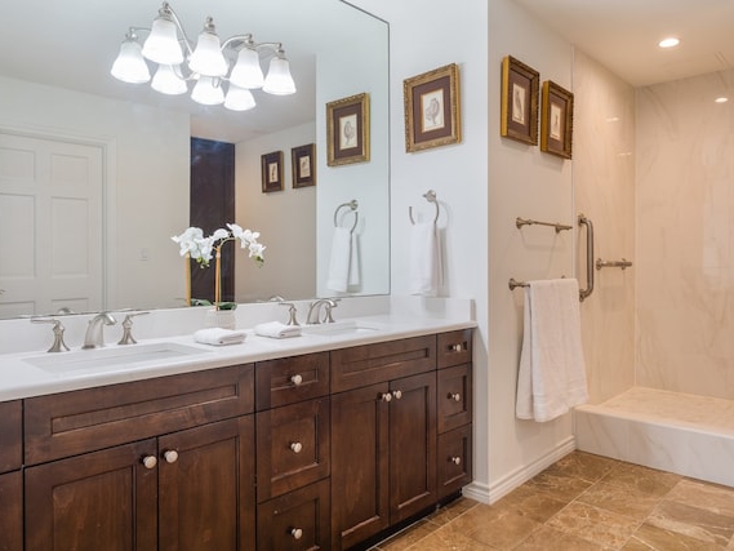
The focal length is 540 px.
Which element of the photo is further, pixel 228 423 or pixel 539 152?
pixel 539 152

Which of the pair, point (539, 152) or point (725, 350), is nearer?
point (539, 152)

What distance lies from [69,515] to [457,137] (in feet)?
6.60

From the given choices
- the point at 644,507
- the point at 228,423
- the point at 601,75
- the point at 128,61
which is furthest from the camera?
the point at 601,75

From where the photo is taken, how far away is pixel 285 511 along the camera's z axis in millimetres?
1708

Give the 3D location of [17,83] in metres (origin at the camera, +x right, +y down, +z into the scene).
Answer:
(-1.10, -0.61, 1.73)

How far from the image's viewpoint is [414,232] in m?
2.51

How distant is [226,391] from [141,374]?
0.85 ft

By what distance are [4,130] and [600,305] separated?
3.15m

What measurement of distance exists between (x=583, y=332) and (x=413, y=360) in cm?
149

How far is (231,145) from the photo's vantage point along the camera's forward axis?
225cm

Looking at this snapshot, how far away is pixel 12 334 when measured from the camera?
1.69 m

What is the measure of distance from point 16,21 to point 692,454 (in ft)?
11.0

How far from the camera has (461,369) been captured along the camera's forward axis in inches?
93.7

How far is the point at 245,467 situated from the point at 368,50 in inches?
81.3

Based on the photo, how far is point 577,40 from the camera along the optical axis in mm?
2940

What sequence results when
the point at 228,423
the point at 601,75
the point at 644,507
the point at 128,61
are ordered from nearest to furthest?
the point at 228,423, the point at 128,61, the point at 644,507, the point at 601,75

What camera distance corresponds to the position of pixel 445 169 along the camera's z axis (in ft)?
8.28

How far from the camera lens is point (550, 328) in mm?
2574

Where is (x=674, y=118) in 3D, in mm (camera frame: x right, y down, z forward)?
(2106, -1080, 3614)

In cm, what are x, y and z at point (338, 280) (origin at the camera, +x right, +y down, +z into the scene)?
(-14, 3, 264)

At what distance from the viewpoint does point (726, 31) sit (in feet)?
9.22

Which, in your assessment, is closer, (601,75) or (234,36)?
(234,36)
